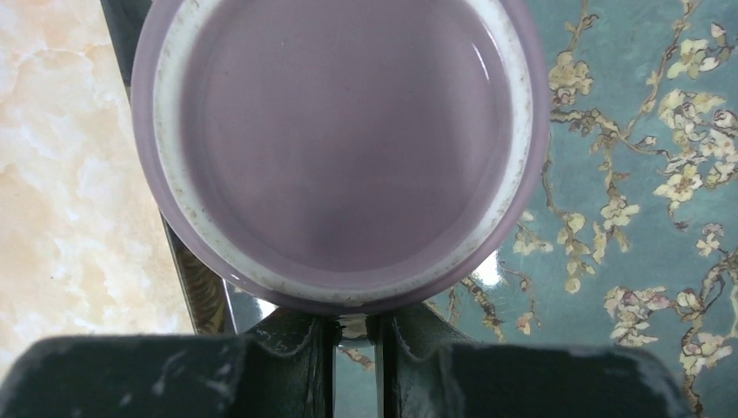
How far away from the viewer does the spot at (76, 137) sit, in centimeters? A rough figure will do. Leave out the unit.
17
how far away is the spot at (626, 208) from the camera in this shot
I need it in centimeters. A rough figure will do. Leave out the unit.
17
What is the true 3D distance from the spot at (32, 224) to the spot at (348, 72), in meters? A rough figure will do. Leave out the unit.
0.21
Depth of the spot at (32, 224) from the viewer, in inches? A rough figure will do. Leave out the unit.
7
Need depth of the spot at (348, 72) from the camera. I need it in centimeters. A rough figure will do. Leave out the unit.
7
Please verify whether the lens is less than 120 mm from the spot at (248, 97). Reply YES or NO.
YES
